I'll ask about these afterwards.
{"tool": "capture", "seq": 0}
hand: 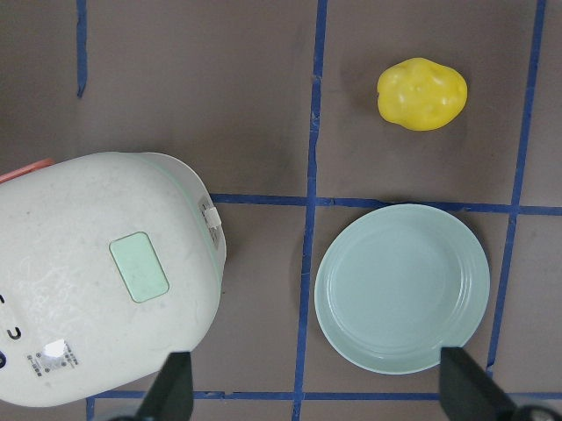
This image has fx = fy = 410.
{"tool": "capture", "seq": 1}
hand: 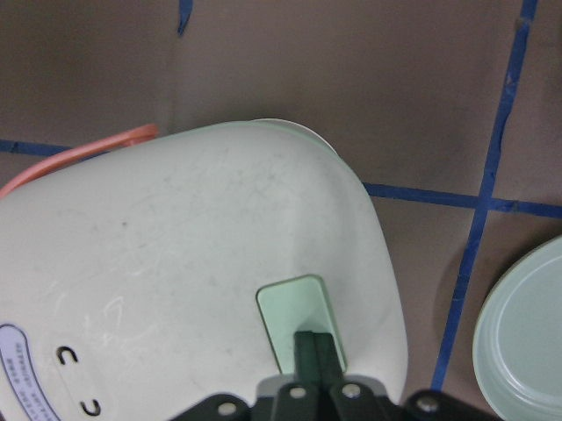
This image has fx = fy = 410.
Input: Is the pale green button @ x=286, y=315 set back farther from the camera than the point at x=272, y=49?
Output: No.
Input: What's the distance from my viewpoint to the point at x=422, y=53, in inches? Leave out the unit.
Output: 11.6
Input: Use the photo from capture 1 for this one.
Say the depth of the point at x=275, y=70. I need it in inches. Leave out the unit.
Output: 12.0
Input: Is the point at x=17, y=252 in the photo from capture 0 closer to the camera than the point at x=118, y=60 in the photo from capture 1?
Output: Yes.
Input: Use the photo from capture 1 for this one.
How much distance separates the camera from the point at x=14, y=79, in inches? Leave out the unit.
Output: 12.6
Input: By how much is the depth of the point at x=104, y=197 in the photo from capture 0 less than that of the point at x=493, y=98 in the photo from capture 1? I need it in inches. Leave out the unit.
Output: 1.5
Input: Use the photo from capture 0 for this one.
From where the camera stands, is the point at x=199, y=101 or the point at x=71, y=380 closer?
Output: point at x=71, y=380
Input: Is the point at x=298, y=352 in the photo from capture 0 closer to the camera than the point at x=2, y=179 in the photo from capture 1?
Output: No.
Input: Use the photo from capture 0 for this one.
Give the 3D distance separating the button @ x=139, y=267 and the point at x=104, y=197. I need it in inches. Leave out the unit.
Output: 2.0
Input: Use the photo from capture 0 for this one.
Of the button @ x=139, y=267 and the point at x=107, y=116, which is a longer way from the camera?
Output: point at x=107, y=116
